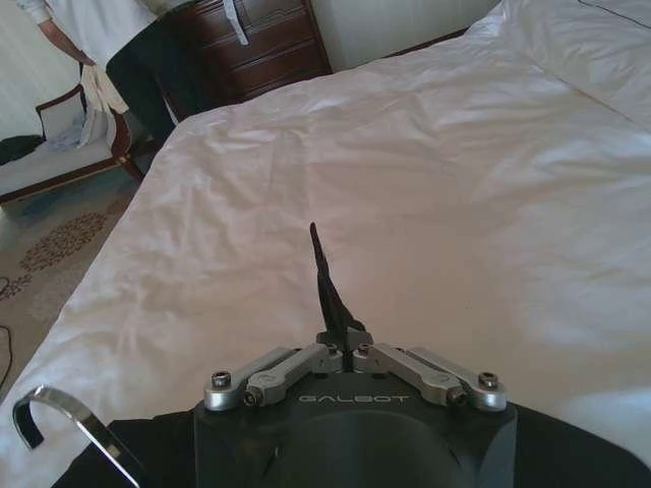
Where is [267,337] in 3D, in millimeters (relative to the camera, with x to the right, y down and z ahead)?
(-71, 121, 528)

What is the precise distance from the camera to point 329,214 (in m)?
0.70

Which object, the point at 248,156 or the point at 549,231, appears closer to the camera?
the point at 549,231

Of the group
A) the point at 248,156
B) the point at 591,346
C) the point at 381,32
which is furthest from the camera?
the point at 381,32

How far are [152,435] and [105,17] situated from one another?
2.60m

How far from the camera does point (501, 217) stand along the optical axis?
1.806 ft

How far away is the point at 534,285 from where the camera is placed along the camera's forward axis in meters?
0.45

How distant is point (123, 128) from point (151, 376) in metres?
2.58

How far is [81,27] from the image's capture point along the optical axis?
2.24 meters

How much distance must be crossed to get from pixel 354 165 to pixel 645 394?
59.0 cm

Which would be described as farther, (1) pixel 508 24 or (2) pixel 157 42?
(2) pixel 157 42

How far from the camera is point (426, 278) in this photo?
0.52 metres

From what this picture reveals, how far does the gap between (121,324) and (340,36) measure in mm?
2999

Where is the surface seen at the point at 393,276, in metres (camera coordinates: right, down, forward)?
(0.098, 0.040, 0.535)

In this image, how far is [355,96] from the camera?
3.698 feet

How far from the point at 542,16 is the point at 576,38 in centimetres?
19.8

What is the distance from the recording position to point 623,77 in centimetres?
66.8

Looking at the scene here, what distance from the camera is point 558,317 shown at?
41.6 cm

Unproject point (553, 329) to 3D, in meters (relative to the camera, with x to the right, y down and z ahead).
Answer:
(0.241, 0.087, 0.408)

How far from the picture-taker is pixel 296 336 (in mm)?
517

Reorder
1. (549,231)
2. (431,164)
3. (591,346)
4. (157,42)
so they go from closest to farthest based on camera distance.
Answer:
(591,346) → (549,231) → (431,164) → (157,42)

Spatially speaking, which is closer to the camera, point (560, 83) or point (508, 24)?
point (560, 83)

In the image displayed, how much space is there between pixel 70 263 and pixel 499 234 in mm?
2491
